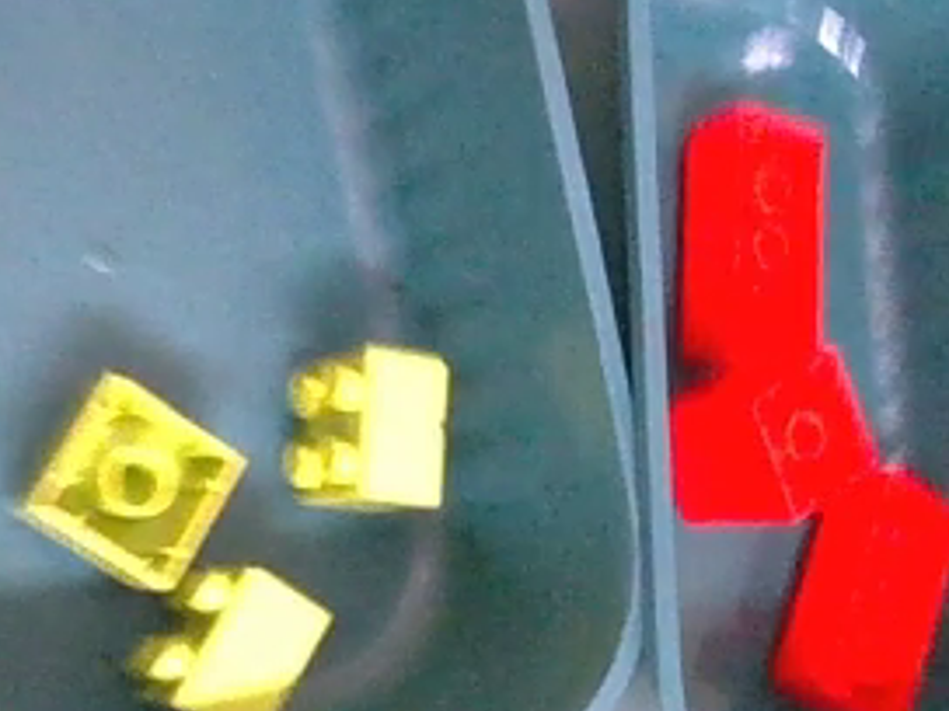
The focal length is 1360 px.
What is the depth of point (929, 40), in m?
0.386
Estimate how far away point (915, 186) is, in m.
0.398
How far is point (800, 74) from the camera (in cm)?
39.7
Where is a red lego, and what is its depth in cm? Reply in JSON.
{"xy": [887, 538], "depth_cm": 36.2}
